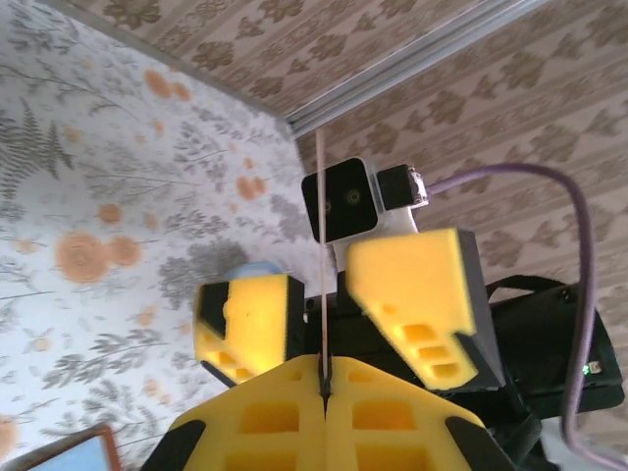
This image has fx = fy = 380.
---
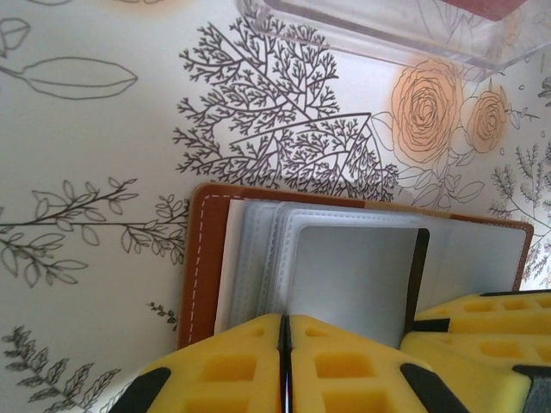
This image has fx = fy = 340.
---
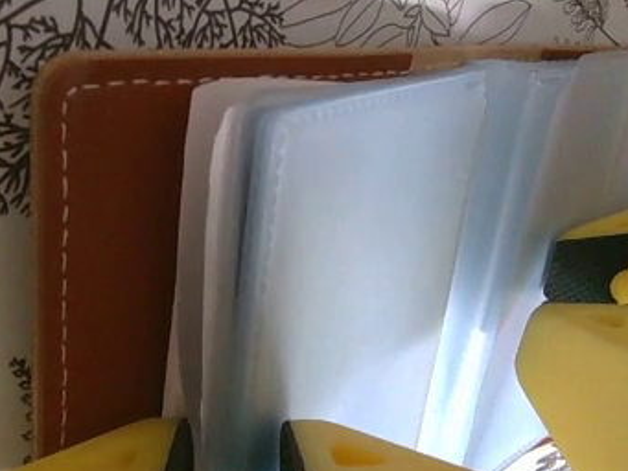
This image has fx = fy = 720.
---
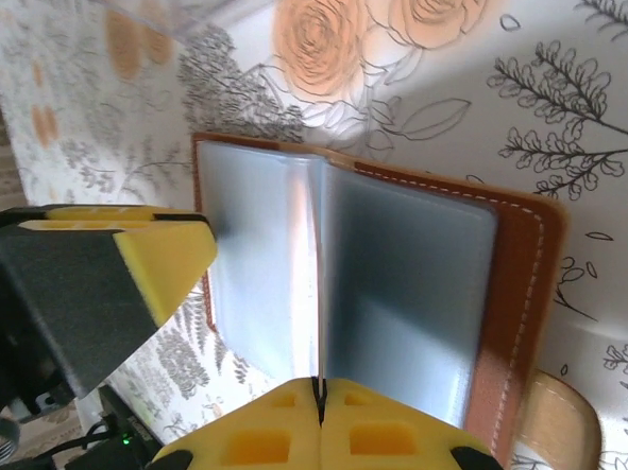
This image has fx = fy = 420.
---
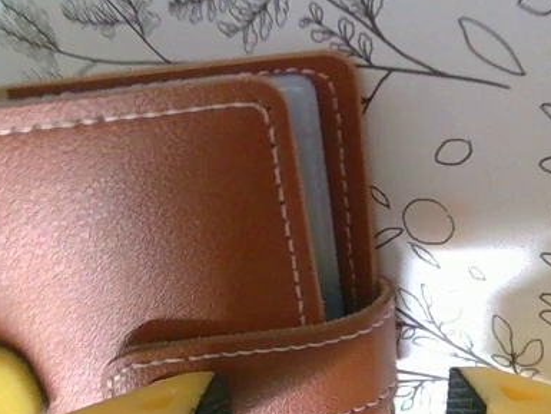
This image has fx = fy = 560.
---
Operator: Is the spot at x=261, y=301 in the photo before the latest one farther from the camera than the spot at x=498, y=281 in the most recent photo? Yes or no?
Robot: yes
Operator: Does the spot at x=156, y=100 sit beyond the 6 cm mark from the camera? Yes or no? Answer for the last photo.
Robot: yes
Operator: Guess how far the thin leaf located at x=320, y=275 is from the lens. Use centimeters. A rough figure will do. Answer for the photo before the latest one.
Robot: 15
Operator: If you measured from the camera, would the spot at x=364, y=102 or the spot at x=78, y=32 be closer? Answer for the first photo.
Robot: spot at x=78, y=32
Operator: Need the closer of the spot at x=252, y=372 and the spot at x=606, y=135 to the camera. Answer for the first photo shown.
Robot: spot at x=252, y=372
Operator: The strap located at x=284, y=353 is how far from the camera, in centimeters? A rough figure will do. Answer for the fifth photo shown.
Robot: 9
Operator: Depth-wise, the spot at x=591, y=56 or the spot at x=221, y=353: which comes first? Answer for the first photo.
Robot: spot at x=221, y=353
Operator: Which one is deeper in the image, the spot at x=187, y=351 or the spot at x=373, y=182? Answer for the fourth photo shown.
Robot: spot at x=187, y=351
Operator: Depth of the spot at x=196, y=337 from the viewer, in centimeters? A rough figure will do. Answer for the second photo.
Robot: 9
